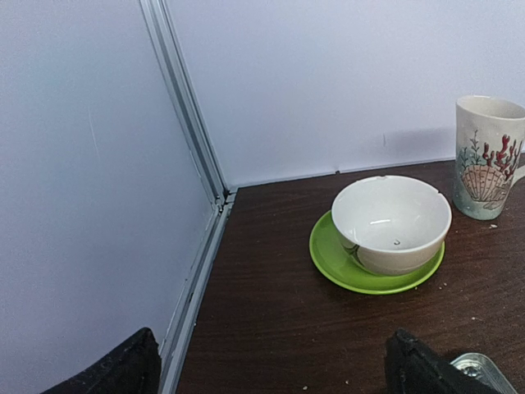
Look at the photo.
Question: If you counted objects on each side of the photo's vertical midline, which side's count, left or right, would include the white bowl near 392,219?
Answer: right

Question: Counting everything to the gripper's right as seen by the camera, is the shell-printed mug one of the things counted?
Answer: yes

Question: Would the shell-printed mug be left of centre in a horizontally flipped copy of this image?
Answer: yes

